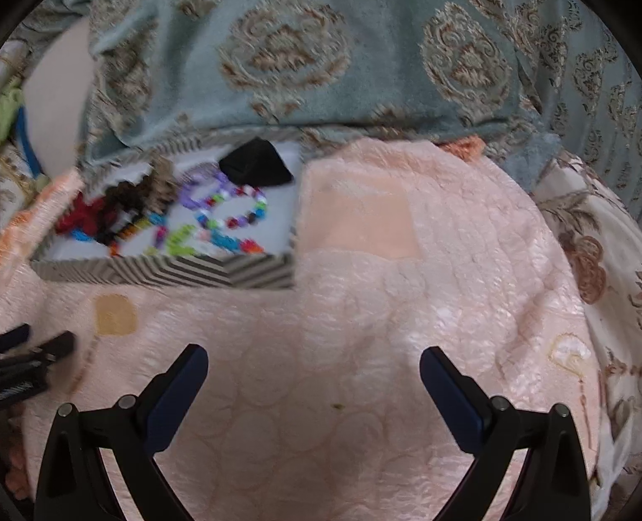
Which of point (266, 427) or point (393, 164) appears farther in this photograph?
point (393, 164)

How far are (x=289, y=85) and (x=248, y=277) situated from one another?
0.32m

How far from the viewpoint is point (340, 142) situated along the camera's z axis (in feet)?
1.01

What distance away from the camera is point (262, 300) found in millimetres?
166

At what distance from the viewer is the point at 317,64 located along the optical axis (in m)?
0.30

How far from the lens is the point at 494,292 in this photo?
17.1 centimetres

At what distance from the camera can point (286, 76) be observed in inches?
12.26

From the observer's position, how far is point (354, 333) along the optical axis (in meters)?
0.15

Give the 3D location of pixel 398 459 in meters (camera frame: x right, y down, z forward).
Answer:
(0.040, 0.098, 0.095)

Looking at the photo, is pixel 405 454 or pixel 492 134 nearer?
pixel 405 454

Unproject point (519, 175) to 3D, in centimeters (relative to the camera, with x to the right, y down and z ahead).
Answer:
(31.7, -14.0, 30.3)

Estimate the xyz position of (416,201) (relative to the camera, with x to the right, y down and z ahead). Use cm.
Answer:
(10.1, -6.3, 25.4)

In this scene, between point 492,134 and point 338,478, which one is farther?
point 492,134

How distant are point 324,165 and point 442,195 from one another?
145 mm

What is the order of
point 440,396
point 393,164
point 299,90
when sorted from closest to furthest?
point 440,396 → point 393,164 → point 299,90

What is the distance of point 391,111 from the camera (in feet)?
1.05

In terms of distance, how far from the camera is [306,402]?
120mm

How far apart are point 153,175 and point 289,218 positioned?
19.7cm

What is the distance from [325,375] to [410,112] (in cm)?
36.8

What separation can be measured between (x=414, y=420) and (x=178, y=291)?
0.582 ft

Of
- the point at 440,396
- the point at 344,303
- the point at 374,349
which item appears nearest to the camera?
the point at 440,396

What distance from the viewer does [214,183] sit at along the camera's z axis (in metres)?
0.27

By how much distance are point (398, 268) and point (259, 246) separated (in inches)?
4.35
